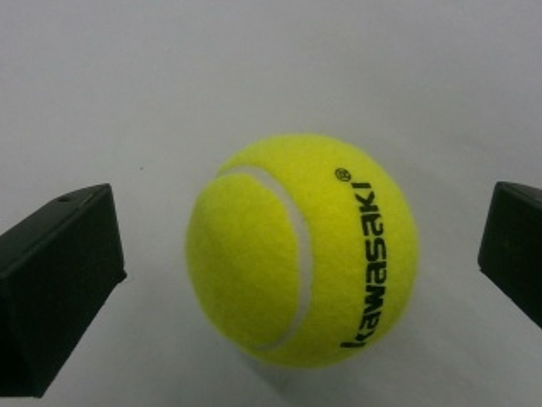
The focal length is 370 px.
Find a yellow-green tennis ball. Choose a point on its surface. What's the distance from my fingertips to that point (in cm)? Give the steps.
Where the fingertips would meet: pixel (302, 231), depth ~ 11.2 cm
Yellow-green tennis ball: pixel (302, 231), depth ~ 8.1 cm
Ahead = object depth - fingertip depth = 8.1 - 11.2 = -3.1 cm
Right of the fingertips ~ -0.3 cm
Down from the fingertips ~ -0.2 cm
Total distance = sqrt(ahead**2 + right**2 + down**2) = sqrt((-3.1)**2 + (-0.3)**2 + (-0.2)**2) = 3.1 cm
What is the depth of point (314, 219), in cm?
8.1
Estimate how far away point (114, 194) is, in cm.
15.2
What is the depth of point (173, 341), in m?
0.139
